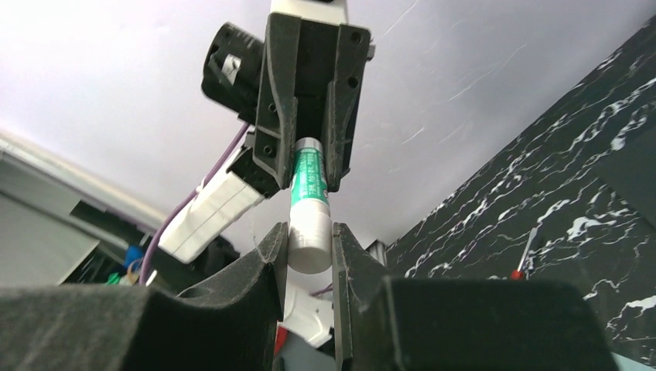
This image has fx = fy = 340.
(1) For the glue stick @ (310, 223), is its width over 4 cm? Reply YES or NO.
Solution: NO
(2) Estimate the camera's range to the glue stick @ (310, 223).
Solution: approximately 143 mm
